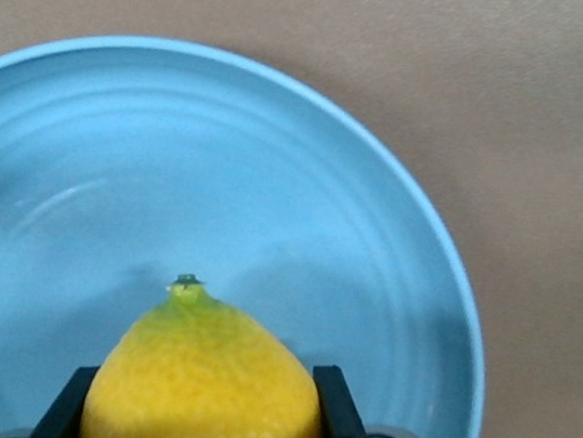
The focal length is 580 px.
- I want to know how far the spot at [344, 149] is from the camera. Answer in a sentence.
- Relative to the camera, the spot at [344, 149] sits at a depth of 15.6 centimeters.
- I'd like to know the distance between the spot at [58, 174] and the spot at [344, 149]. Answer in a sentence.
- Between the spot at [58, 174] and the spot at [344, 149], the distance is 8.5 centimeters.
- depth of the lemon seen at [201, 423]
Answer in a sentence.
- The distance between the lens and the lemon seen at [201, 423] is 11.9 centimeters.
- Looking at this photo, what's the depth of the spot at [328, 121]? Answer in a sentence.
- From the viewpoint of this photo, the spot at [328, 121] is 15.2 centimeters away.
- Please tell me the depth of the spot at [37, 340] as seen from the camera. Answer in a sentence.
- In camera coordinates, the spot at [37, 340] has a depth of 18.0 centimeters.
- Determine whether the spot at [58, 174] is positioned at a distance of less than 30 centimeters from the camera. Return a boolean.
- True
